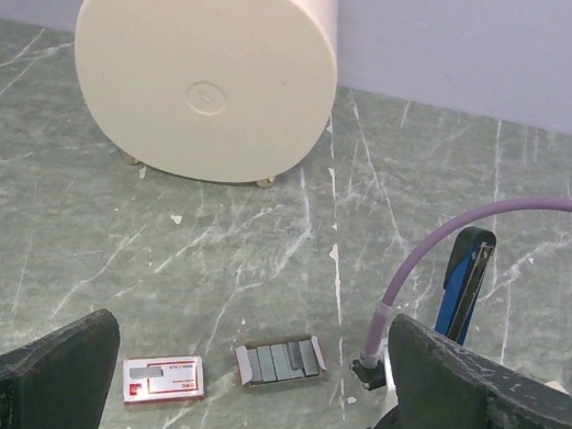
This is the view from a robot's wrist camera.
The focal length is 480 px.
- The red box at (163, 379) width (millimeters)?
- Maybe 36 mm.
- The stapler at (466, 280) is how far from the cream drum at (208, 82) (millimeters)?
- Around 285 mm, point to point.
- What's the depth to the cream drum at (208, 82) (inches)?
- 16.1 in or so.
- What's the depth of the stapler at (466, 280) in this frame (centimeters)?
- The stapler at (466, 280) sits about 41.9 cm away.
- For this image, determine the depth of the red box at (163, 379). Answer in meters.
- I'd estimate 0.411 m.
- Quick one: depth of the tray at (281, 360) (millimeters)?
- The depth is 454 mm.
